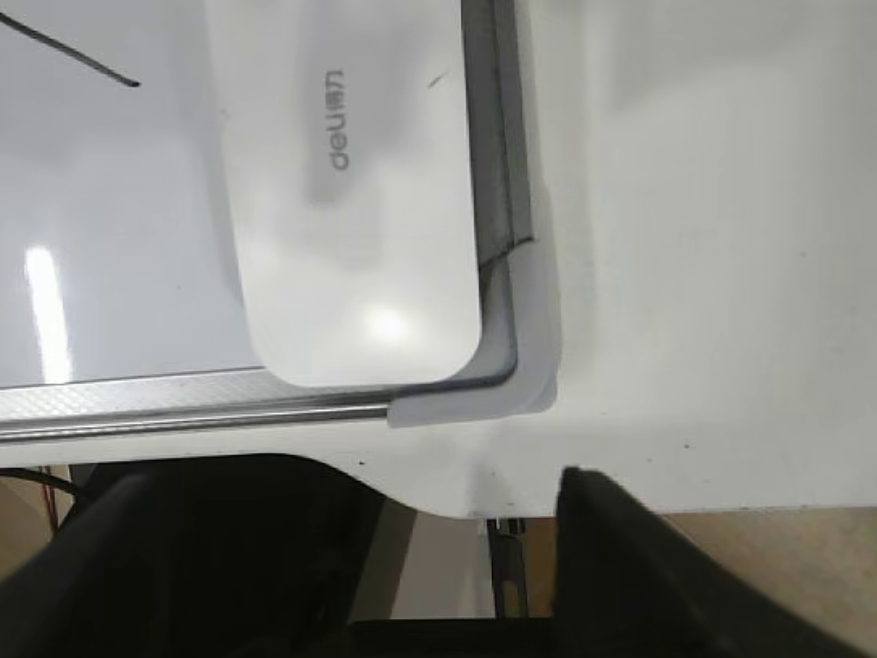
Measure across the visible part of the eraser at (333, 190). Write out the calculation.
True span ≈ 5.9 cm
Endpoints: (229, 197), (469, 182)
Span in pixels = sqrt((469 - 229)^2 + (197 - 182)^2) = 240 px
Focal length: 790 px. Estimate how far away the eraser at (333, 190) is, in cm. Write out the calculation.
Depth = focal length * true span / span in pixels = 790 * 5.9 / 240 = 19.4 cm
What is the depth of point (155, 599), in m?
0.113
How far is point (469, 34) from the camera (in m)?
0.205
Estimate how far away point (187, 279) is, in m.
0.235
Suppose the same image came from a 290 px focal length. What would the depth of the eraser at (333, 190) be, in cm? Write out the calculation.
Depth = focal length * true span / span in pixels = 290 * 5.9 / 240 = 7.1 cm
